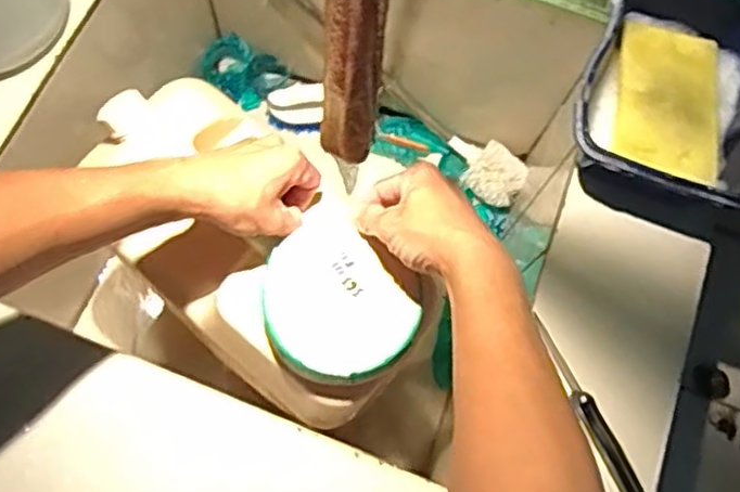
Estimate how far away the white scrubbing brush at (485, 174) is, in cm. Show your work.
Edges: (458, 176), (528, 176)
Physical size parallel to the image plane: about 9.5 cm
Apparent size = 528 - 458 = 70 px
Focal length: about 730 px
Distance from the camera = focal length * physical size / apparent size = 730 * 9.5 / 70 = 99.1 cm
